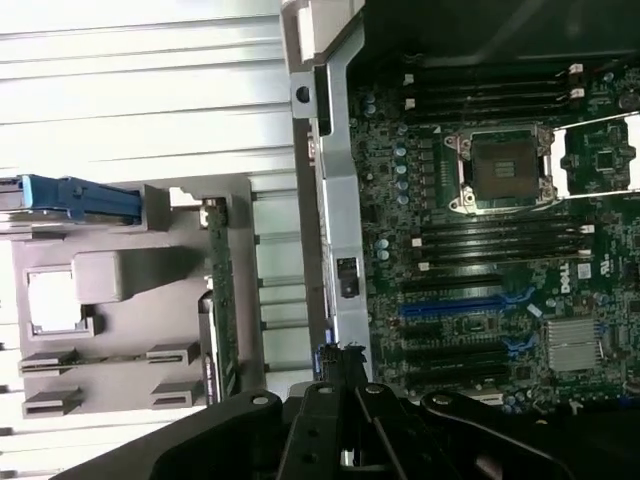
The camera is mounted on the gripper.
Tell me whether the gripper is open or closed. Closed, or nearly so
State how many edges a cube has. A cube has 12 edges.
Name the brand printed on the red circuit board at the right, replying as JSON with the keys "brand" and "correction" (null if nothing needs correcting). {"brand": "Dell", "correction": "The circuit board is green, not red."}
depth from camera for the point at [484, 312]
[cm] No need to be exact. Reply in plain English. Depth: 35 cm.
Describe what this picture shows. A black robot gripper is over a work area with a green Dell motherboard in a computer chassis on the right and a grey fixture holding parts, including one with a blue front, on a ridged metallic surface on the left.
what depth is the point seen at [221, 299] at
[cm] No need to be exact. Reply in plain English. 29 cm from the camera.
